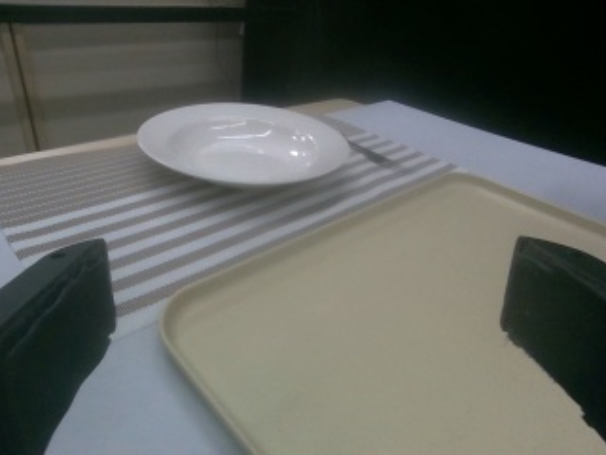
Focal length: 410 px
The white plate at pixel [243, 143] lies at a distance from the fork at pixel [375, 154] of about 16.3 cm.
The distance between the lens and pixel [91, 59] is 135.4 cm.
Checking the white plate at pixel [243, 143] against pixel [294, 357], the farther from the camera turns out to be the white plate at pixel [243, 143].
In this photo, of the fork at pixel [375, 154] and pixel [406, 359], the more distant one is the fork at pixel [375, 154].
Ranking pixel [27, 361] and pixel [570, 228] by depth, the farther comes out as pixel [570, 228].
